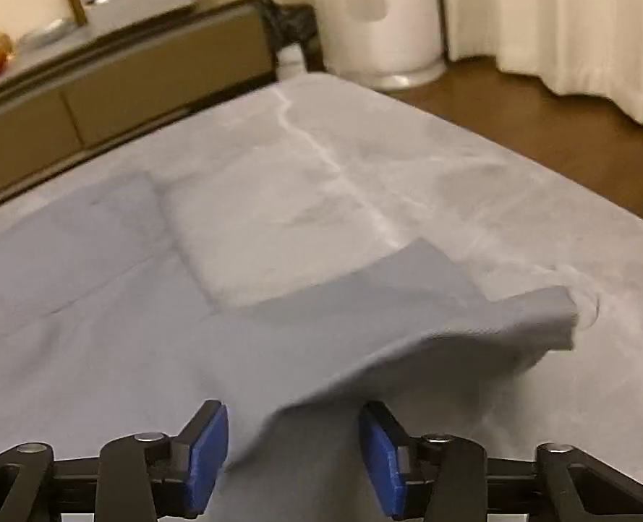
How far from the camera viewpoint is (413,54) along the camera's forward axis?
161.2cm

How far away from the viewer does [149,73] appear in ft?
4.260

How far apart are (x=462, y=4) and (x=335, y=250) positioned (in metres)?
1.538

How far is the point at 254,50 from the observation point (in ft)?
4.615

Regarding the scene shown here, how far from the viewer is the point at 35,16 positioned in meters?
1.386

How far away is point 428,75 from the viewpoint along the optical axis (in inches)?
65.75

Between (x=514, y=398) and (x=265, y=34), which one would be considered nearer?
(x=514, y=398)

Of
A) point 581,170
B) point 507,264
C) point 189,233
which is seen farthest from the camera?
point 581,170

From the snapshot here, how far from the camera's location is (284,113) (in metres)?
0.569

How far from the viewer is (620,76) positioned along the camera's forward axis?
1.291m

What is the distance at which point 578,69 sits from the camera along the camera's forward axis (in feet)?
4.550

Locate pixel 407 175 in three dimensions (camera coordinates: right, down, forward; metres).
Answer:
(0.069, -0.069, 0.424)

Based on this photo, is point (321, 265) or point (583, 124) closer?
point (321, 265)

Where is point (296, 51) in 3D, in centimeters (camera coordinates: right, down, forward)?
(-7.0, -65.6, 159.8)

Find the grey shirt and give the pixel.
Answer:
(7,329)

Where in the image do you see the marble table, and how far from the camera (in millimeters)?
(607,285), 289 millimeters

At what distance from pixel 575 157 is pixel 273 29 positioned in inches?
35.86

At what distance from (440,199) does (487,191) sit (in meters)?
0.037

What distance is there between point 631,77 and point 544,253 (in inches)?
50.63
